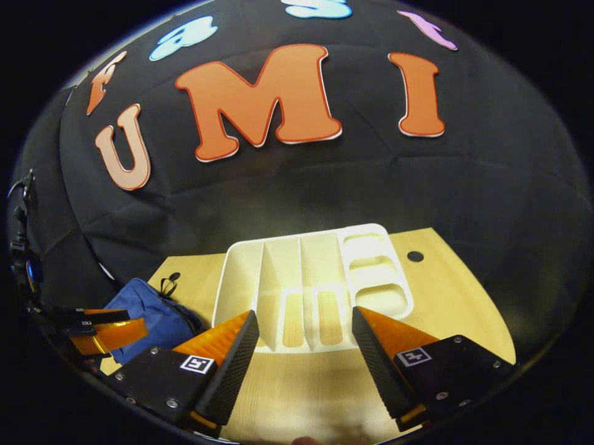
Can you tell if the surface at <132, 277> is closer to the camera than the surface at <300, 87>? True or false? false
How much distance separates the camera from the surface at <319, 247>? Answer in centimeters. It's about 44.7 cm away.
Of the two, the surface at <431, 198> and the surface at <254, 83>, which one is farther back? That's the surface at <431, 198>.
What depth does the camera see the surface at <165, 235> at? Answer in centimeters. Maybe 61.9 cm.
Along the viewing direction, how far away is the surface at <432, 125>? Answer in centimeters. That's 37.3 cm.
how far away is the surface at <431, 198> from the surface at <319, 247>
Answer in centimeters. Looks like 41.0 cm.
